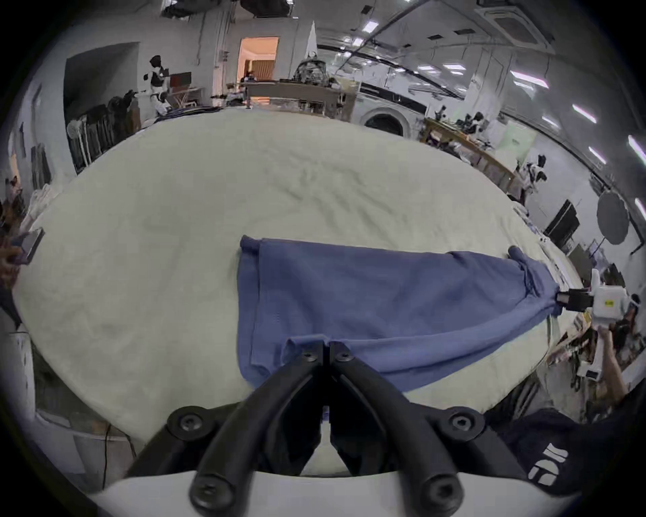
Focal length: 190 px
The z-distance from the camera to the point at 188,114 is 55.8 centimetres.
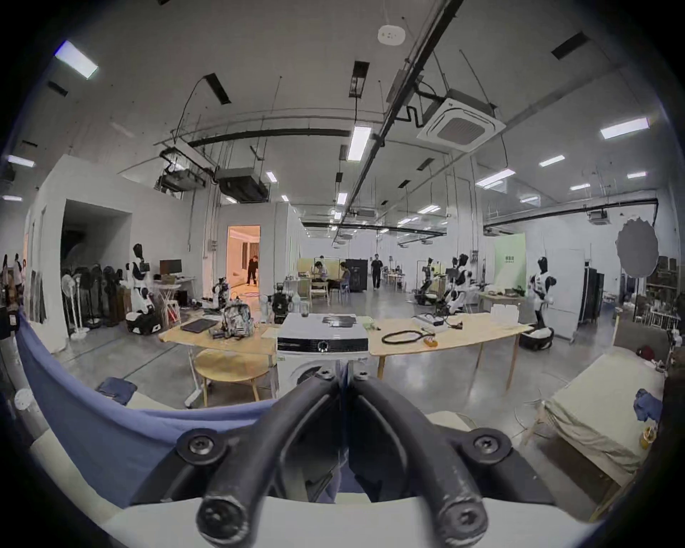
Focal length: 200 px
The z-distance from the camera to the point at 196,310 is 406.2 centimetres.
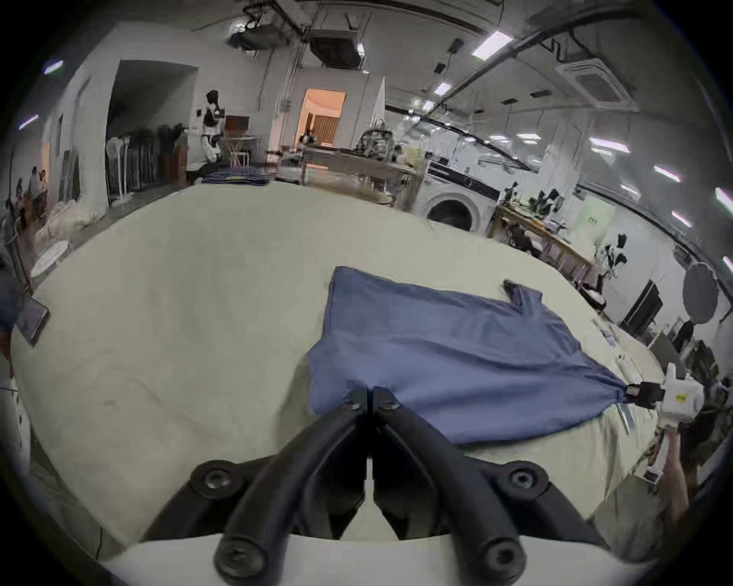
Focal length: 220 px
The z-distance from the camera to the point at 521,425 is 21.6 centimetres.
